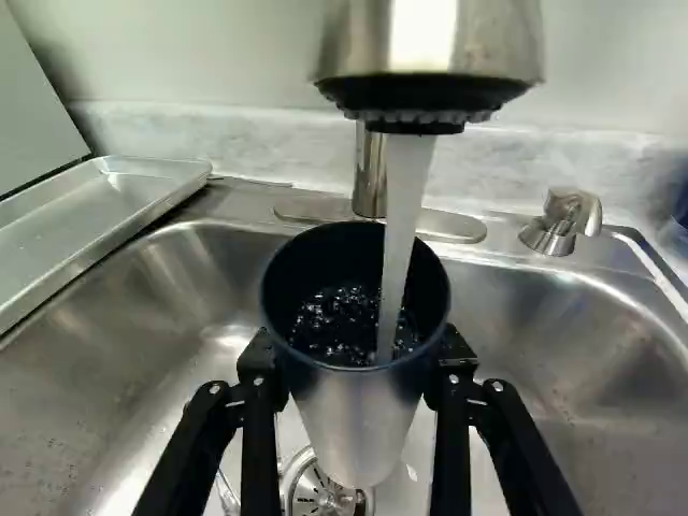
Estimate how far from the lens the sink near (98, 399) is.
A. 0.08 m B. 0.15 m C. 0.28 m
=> C.
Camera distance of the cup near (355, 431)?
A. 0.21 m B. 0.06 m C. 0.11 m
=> C.
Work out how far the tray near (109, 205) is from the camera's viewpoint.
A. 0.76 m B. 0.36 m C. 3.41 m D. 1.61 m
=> B.
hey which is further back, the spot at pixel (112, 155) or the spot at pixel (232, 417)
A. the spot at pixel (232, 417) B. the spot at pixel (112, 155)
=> B.
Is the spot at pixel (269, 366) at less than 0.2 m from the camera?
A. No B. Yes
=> B.
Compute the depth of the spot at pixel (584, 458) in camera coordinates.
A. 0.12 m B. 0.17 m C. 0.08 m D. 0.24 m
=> D.
